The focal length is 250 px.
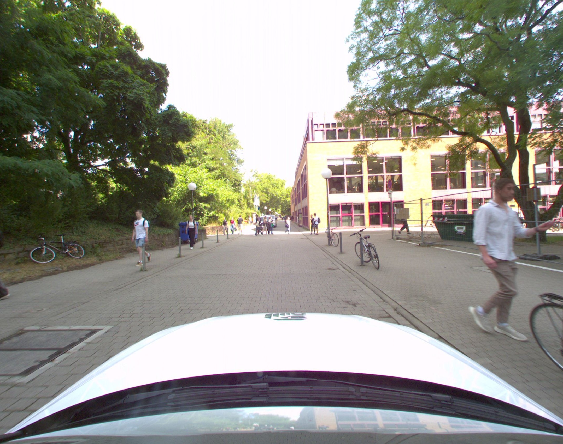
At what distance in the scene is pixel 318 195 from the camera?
26.2m

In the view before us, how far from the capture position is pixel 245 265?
846cm

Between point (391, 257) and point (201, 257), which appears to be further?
point (201, 257)

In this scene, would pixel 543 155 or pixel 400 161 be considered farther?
pixel 400 161

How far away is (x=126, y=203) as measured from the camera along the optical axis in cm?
1344

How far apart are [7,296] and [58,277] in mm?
2079

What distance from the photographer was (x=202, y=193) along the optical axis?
2464 cm

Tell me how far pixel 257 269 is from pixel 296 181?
134 ft

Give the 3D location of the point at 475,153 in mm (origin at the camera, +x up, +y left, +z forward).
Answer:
(3656, -10535, 13621)

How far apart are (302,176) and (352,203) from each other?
32.9ft

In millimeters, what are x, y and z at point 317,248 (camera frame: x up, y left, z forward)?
(-1268, -1802, 12468)

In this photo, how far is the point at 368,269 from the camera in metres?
6.94

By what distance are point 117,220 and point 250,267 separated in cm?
884

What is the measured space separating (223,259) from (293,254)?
2883mm

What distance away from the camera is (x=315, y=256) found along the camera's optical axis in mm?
9861

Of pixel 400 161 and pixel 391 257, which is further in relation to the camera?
pixel 400 161

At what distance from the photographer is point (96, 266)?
8.48 m

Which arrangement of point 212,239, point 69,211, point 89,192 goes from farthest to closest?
point 212,239 > point 89,192 > point 69,211

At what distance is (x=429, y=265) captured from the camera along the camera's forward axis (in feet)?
22.4

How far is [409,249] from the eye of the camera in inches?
388

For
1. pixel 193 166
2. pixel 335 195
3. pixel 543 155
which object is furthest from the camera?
pixel 193 166

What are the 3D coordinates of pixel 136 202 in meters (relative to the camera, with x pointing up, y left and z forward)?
(1.04, 7.85, 13.77)

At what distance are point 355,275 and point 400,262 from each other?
6.39 ft
